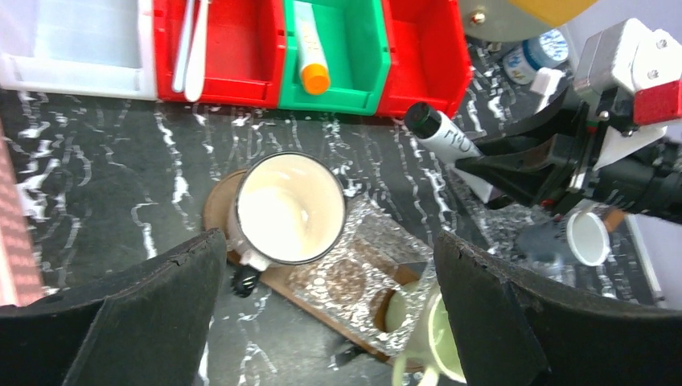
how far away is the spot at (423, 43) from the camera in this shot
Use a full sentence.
The spot at (423, 43) is at a depth of 51.1 centimeters.
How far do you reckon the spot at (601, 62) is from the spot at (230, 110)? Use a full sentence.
A straight line from the spot at (601, 62) to the spot at (230, 110) would be 33.5 centimeters long.
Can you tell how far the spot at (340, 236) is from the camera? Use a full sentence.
The depth of the spot at (340, 236) is 27.5 centimeters.
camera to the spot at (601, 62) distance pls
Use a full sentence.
In camera coordinates, the spot at (601, 62) has a depth of 18.9 centimeters.
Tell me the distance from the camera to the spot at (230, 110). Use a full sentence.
Along the camera's viewing axis, the spot at (230, 110) is 39.2 centimeters out.
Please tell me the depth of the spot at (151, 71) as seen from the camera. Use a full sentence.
The spot at (151, 71) appears at a camera distance of 31.9 centimeters.
